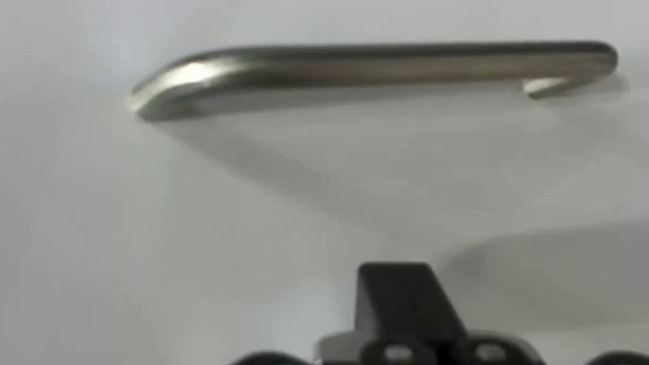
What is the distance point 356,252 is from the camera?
0.606 feet

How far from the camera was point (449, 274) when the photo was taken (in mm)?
193

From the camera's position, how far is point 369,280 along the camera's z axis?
15.9 centimetres

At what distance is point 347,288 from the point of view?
181 millimetres

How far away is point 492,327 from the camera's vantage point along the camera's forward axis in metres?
0.193

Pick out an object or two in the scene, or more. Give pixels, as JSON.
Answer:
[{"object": "metal handle", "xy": [372, 65]}, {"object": "door", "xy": [138, 268]}]
